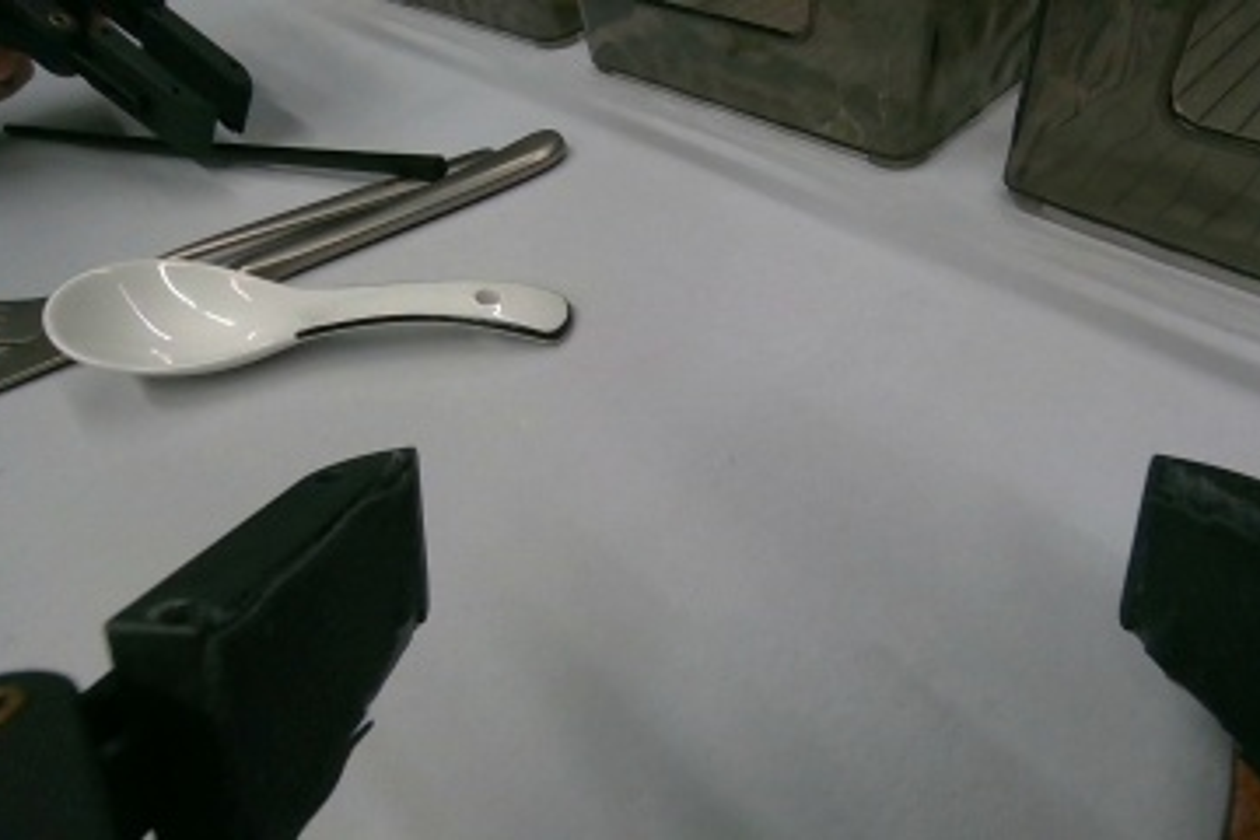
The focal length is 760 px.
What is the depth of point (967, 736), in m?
0.12
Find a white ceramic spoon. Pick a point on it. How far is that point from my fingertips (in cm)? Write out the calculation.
Where the fingertips would meet: at (755, 478), depth ≈ 11.2 cm
White ceramic spoon: at (201, 316), depth ≈ 20.1 cm
Ahead = object depth − fingertip depth = 20.1 − 11.2 = 8.9 cm
Right of the fingertips ≈ -14.0 cm
Down from the fingertips ≈ -3.7 cm
Distance = √(ahead² + right² + down²) = √(8.9² + (-14.0)² + (-3.7)²) = 17.0 cm
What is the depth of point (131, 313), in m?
0.20
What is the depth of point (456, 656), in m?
0.14
